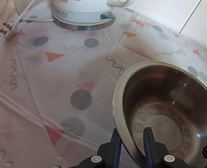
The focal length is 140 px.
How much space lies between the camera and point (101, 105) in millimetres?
190

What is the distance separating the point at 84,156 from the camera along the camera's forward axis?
149 mm

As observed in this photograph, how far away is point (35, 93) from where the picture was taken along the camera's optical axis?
7.28 inches

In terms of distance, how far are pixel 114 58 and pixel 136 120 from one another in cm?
11.8

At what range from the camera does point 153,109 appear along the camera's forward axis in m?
0.184

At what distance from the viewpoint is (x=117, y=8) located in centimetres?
35.6

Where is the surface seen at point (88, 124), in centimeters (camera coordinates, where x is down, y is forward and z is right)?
(5.1, 17.2, -2.1)

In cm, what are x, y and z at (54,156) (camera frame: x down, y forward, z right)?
(8.3, 14.3, -6.2)

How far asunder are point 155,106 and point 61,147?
13.9 cm

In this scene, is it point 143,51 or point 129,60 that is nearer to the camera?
point 129,60

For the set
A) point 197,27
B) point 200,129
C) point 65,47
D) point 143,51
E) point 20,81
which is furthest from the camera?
point 197,27

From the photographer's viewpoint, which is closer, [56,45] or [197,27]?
[56,45]

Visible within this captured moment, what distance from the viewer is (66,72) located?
21.3 centimetres

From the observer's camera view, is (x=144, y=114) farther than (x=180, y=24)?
No

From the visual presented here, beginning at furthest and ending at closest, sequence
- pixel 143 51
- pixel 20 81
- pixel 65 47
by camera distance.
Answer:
pixel 143 51, pixel 65 47, pixel 20 81

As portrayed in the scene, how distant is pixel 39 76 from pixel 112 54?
0.132m

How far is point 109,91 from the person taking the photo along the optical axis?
8.06 inches

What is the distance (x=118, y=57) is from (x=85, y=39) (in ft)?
0.249

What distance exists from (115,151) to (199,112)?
167mm

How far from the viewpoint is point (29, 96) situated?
0.181 m

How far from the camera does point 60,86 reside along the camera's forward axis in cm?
19.8

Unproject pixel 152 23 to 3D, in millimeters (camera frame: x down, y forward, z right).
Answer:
(-173, 346, 127)

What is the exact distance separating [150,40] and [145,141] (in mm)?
254
